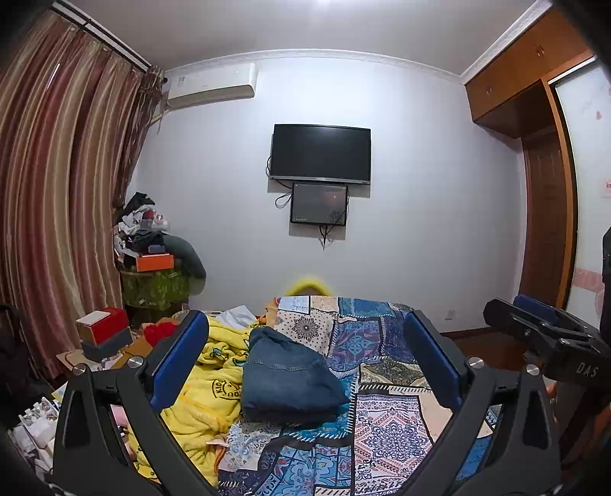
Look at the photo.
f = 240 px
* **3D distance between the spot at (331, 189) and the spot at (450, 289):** 132.9 centimeters.
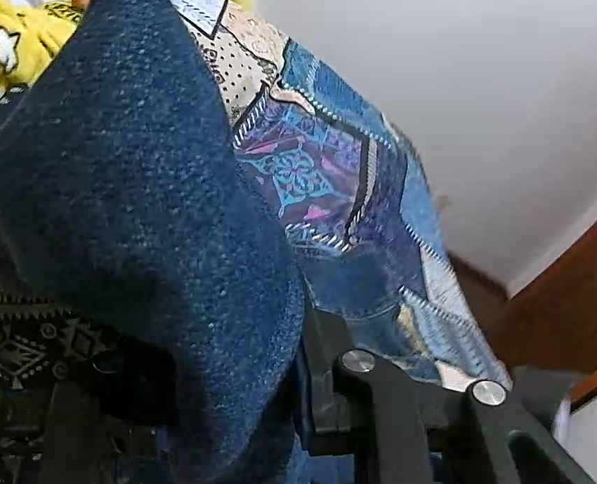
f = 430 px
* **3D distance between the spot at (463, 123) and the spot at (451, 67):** 25.6 centimeters.
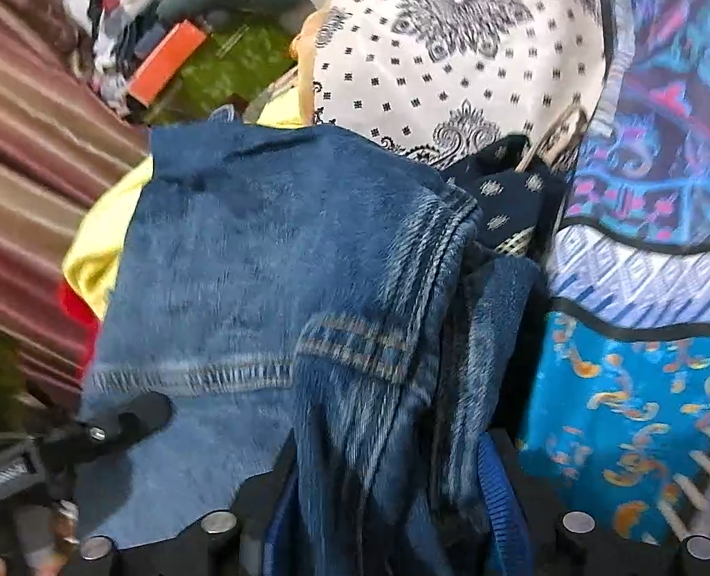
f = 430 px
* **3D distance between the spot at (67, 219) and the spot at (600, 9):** 163.9 centimeters.
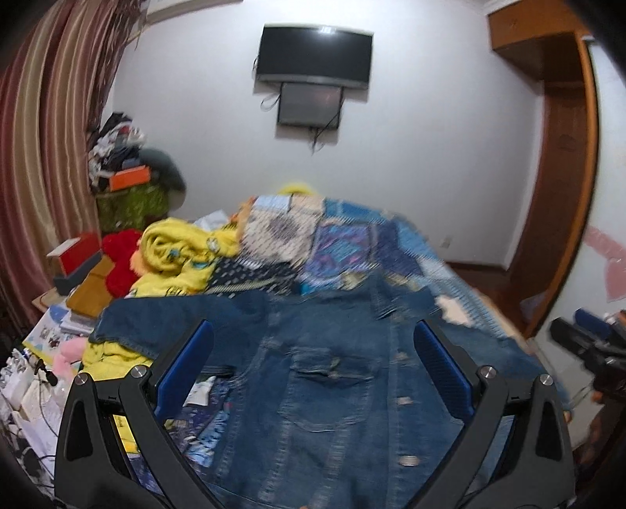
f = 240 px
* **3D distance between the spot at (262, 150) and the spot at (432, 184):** 126.9 centimeters.
